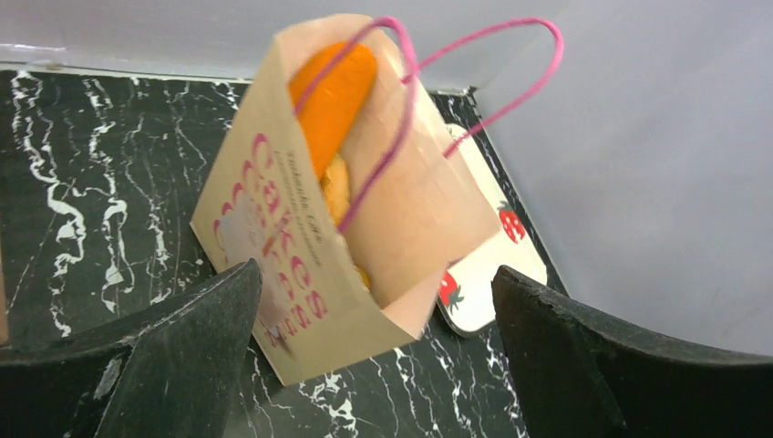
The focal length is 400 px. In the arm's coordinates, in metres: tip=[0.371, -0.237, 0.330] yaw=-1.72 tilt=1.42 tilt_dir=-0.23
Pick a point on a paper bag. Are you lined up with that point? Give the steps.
Paper bag: pixel (331, 323)
Going straight down, the gripper lands at: (218, 381)
Offset right in the image ~ 0.030 m
Offset up in the image ~ 0.012 m
Image right, in the arm's axes = (cos(yaw), sin(yaw)) = (cos(-1.72), sin(-1.72)) = (-0.149, -0.989)
Image up, in the arm's axes = (-sin(yaw), cos(yaw)) = (0.989, -0.149)
Move = offset right * image right + offset up * image up = 0.030 * (-0.149, -0.989) + 0.012 * (0.989, -0.149) = (0.007, -0.031) m
Target = tip + move = (0.371, -0.237) + (0.007, -0.031) = (0.378, -0.268) m
Distance to move = sqrt(0.007**2 + (-0.031)**2) = 0.032 m
Lined up (within 0.02 m)? 0.032 >= 0.02, so no
